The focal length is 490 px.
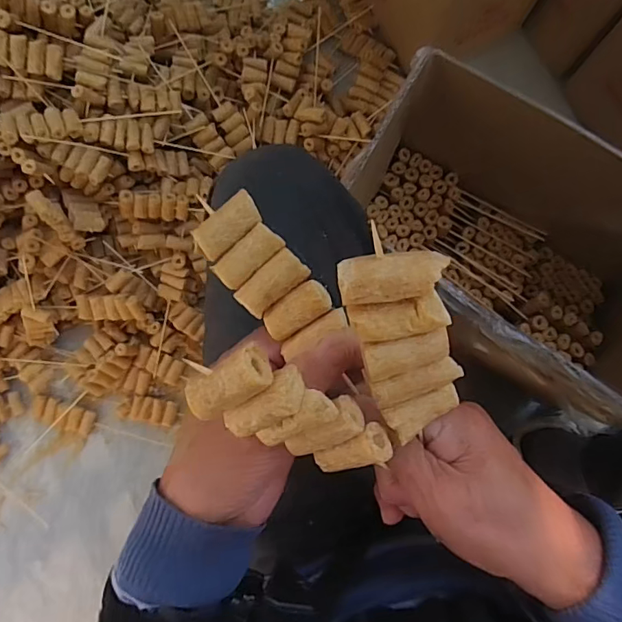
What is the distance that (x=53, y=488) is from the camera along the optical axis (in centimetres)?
76.5

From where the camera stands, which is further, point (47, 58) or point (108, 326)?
point (108, 326)

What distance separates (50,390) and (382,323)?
0.712 metres

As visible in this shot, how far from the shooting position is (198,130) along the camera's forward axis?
0.718 metres

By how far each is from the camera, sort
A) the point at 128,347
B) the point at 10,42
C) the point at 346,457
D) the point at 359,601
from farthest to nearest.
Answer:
the point at 128,347, the point at 10,42, the point at 359,601, the point at 346,457

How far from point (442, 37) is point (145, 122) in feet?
1.395

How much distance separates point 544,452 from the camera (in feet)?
2.014

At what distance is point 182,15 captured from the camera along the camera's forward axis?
0.745m

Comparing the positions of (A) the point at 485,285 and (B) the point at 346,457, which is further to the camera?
(A) the point at 485,285

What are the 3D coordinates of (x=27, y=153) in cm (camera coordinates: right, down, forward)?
(-35.8, -19.9, 61.0)

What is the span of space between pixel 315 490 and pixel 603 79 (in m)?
0.727

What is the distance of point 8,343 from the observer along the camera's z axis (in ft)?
2.424

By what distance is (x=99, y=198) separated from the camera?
0.682 metres

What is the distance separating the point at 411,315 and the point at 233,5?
82.4 cm

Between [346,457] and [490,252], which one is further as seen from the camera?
[490,252]

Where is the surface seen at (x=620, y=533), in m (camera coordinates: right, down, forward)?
(0.150, 0.108, 0.243)

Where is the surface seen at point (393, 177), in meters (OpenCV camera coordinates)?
(0.112, -0.182, 0.666)

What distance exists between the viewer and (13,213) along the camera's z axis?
0.707m

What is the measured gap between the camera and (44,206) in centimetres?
58.3

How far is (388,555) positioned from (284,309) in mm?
192

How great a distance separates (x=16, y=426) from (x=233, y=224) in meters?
0.722

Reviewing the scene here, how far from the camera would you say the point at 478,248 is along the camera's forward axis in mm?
673

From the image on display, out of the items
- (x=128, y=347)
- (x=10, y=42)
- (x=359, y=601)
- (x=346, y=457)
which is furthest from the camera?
(x=128, y=347)
